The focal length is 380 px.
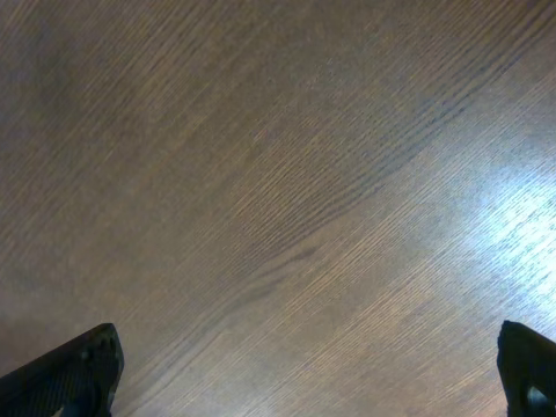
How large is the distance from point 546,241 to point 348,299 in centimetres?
16.8

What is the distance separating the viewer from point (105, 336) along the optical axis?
9.3 cm

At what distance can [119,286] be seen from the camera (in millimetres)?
330

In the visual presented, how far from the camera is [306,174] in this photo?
29.3cm

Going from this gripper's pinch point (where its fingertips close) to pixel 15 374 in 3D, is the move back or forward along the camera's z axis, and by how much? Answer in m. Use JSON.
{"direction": "back", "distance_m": 0.023}

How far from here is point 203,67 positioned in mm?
281

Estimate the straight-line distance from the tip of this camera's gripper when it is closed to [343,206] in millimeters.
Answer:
210

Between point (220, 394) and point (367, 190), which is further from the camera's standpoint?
point (220, 394)

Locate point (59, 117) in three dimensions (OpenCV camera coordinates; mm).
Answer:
(-168, -70, 299)

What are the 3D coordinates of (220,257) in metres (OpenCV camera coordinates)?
(-0.047, 0.041, 0.316)

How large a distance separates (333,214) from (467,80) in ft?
0.46

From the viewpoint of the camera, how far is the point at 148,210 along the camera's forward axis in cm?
31.1

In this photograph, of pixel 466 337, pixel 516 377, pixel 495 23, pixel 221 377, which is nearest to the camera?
pixel 516 377

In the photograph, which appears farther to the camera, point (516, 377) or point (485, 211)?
point (485, 211)

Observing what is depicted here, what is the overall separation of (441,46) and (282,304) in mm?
237

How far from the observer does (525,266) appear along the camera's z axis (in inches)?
11.64

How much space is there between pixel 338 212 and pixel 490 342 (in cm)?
17.8

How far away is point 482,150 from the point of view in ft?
0.91

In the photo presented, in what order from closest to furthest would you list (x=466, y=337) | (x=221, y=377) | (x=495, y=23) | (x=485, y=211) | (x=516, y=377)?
(x=516, y=377)
(x=495, y=23)
(x=485, y=211)
(x=466, y=337)
(x=221, y=377)

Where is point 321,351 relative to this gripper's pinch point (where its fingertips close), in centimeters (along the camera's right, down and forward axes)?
(3.3, 9.2, 23.5)

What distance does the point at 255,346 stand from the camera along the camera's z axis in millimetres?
334

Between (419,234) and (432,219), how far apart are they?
0.02 meters

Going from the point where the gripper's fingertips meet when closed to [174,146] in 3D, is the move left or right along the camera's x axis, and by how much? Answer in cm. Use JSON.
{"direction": "left", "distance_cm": 8.6}

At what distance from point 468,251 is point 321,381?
0.17 meters

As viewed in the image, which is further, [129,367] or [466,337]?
[129,367]

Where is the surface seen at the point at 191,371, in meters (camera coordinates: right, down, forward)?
(-0.077, 0.147, 0.345)

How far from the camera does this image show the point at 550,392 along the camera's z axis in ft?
0.23
